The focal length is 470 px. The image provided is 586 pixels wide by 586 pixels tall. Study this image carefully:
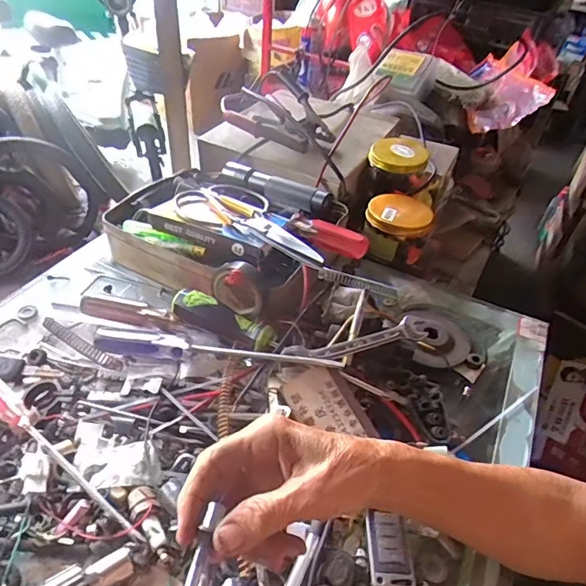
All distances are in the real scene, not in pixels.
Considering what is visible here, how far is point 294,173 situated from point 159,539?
0.48 m

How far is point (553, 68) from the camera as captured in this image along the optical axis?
1.13m

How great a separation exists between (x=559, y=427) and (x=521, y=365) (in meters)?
0.93

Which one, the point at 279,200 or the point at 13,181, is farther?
the point at 13,181

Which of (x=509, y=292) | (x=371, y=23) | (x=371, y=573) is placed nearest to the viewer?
(x=371, y=573)

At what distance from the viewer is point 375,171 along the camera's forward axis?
67.0 cm

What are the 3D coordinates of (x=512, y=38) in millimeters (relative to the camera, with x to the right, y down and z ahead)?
(606, -703, 1289)

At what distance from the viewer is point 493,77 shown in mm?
1086

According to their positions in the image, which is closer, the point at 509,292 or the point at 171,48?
the point at 171,48

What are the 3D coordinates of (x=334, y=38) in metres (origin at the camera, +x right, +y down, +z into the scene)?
(0.124, -0.751, 1.380)

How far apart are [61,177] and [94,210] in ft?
0.74

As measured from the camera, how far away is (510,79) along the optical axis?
41.81 inches

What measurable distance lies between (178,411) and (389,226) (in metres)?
0.34

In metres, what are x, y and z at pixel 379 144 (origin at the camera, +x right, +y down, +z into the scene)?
(0.126, -0.216, 0.681)

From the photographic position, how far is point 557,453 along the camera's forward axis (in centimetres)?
120.2

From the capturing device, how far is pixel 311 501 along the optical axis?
0.26 metres

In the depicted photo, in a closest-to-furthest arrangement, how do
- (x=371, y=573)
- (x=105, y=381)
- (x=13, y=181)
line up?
(x=371, y=573) → (x=105, y=381) → (x=13, y=181)

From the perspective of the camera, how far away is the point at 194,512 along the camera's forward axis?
10.24 inches

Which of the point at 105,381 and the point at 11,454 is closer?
the point at 11,454

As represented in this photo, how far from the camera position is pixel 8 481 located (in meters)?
0.35

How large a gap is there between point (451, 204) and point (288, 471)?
2.594 ft

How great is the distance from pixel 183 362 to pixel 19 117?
2.08m

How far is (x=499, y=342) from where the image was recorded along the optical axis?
0.53 meters
